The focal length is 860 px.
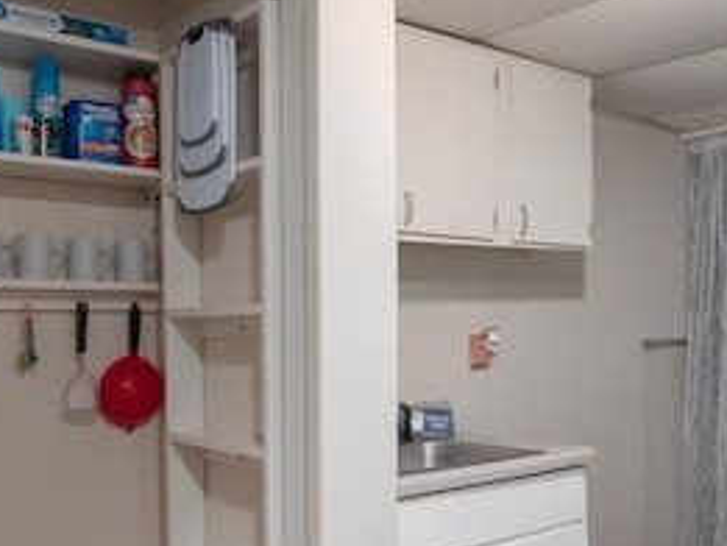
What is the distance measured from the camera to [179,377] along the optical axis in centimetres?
221

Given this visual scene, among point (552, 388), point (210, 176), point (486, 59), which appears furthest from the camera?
point (552, 388)

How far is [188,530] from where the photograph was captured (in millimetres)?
2158

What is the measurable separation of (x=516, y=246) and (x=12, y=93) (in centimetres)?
155

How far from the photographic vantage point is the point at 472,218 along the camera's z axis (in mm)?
2715

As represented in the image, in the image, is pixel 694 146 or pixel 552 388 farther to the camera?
pixel 694 146

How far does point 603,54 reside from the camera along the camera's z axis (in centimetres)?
295

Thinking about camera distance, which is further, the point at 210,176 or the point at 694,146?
the point at 694,146

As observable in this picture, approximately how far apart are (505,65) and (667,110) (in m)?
1.14

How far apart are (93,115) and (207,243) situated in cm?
40

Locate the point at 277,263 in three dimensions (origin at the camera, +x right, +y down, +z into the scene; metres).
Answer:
(-0.17, -0.01, 1.78)

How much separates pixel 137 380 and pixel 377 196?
2.85 feet

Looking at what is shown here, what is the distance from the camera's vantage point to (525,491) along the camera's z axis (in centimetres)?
233

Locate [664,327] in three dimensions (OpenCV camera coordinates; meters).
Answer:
(1.40, 0.26, 3.88)

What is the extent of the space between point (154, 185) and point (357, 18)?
778 mm

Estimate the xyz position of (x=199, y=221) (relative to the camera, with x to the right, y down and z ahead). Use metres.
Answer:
(-0.41, -0.12, 2.26)

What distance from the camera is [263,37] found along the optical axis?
184 cm

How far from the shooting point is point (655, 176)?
153 inches

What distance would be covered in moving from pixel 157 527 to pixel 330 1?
4.68ft

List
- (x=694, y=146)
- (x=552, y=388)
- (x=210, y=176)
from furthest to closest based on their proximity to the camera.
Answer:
(x=694, y=146)
(x=552, y=388)
(x=210, y=176)

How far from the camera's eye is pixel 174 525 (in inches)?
84.0

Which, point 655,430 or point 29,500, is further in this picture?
point 655,430

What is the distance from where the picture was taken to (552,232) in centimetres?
297
